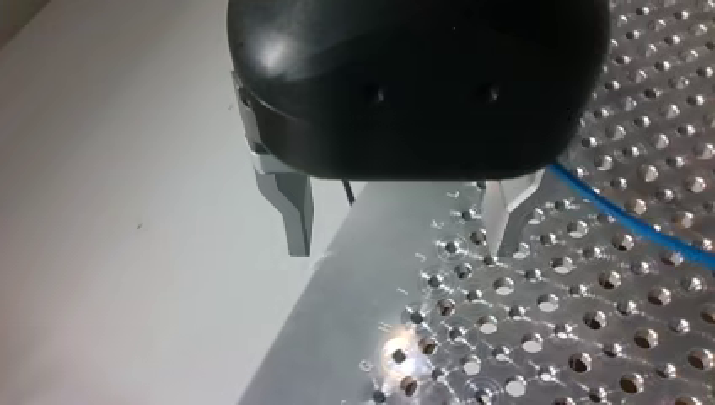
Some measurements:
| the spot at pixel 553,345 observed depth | 0.22m |
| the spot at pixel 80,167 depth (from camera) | 1.46m |
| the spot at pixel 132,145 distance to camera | 1.44m |
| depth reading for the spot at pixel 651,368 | 0.21m |
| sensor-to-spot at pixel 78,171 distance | 1.46m |
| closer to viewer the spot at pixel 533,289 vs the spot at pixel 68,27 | The spot at pixel 533,289 |
